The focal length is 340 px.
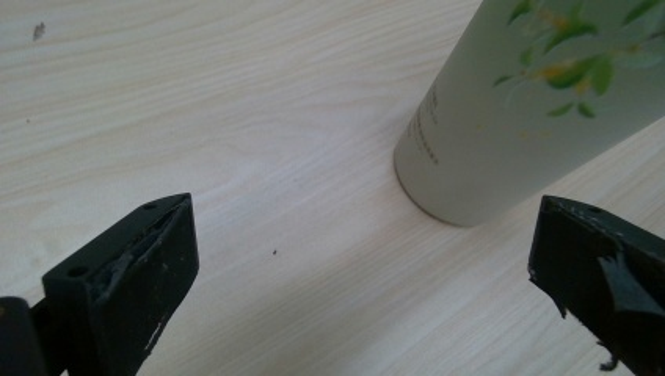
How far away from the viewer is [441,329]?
176 mm

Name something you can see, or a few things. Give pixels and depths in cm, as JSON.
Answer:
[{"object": "pump bottle", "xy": [518, 102], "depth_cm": 12.5}]

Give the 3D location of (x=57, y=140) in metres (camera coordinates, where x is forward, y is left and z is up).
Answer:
(0.186, 0.152, 0.027)

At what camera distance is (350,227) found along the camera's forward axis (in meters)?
0.192

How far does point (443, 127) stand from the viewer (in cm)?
16.2

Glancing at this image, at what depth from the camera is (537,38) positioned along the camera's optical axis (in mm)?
110

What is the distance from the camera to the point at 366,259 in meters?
0.186

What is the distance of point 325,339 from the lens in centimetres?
16.5

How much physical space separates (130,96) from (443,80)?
0.181m

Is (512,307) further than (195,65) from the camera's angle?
No

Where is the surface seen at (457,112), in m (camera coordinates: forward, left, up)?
(0.151, -0.055, 0.034)

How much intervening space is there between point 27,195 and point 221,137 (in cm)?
10.0

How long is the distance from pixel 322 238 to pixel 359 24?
0.593 feet

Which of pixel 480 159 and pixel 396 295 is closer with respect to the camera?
pixel 480 159

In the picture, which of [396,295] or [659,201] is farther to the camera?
[659,201]

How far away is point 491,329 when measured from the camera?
180mm

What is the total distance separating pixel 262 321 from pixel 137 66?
17.7cm

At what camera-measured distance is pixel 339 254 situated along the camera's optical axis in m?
0.184
